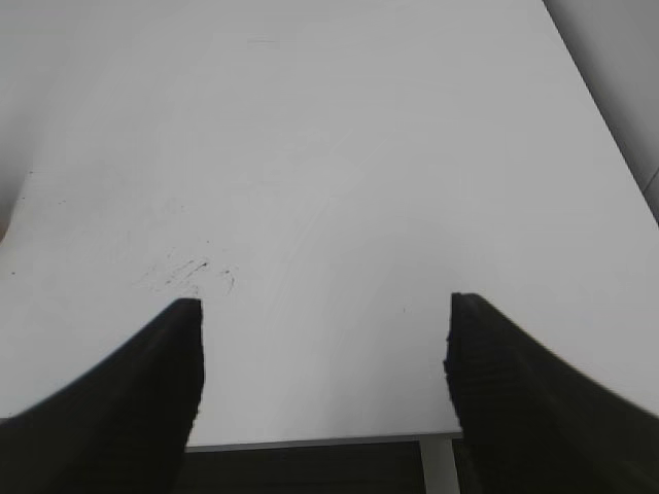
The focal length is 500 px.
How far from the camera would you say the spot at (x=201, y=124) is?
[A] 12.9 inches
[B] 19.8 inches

B

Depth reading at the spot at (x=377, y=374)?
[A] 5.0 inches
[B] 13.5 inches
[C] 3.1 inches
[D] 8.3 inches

B

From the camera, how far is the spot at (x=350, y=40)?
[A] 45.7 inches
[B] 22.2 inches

B

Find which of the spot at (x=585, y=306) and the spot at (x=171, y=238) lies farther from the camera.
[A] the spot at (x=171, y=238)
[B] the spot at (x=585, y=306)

A

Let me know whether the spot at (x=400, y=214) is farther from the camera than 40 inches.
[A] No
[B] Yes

A

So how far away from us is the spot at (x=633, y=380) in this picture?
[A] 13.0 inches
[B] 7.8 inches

A

